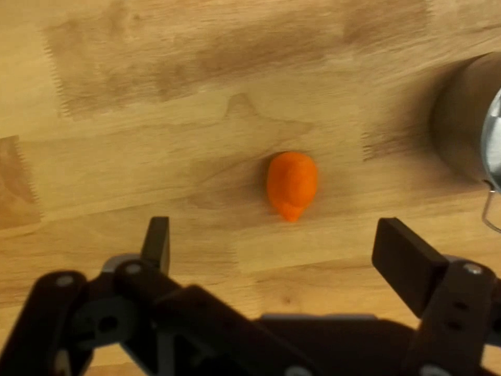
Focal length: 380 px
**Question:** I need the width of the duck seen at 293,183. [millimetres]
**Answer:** 36 mm.

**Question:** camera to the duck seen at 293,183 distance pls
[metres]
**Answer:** 0.258 m.

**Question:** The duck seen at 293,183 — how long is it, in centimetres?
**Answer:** 5.1 cm.

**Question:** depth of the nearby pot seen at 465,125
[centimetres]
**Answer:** 22.9 cm.

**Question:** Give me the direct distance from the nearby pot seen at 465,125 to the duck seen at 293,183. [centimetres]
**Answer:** 10.6 cm.

